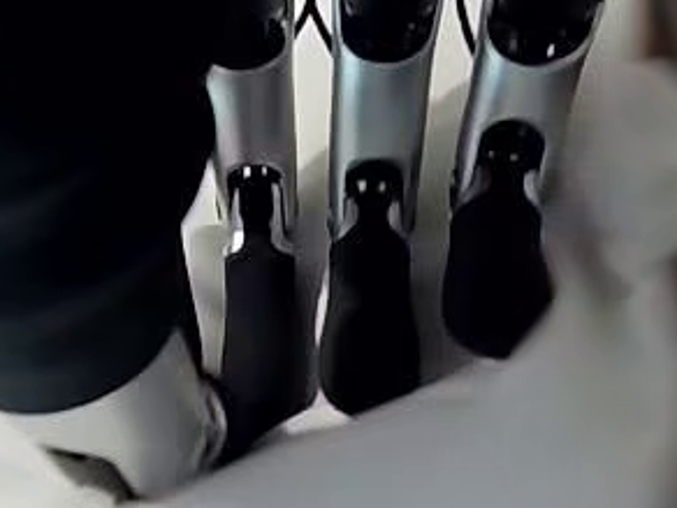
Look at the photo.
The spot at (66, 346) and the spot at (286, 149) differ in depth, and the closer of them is the spot at (66, 346).
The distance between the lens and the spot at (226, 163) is 14.2 cm.
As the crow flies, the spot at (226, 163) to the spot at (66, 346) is 6.5 cm.
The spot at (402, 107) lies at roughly 13.6 cm from the camera.
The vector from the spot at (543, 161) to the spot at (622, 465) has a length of 5.2 cm.
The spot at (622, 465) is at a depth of 11.9 cm.
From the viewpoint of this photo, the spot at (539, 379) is 12.8 cm away.
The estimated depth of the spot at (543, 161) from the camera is 12.9 cm.
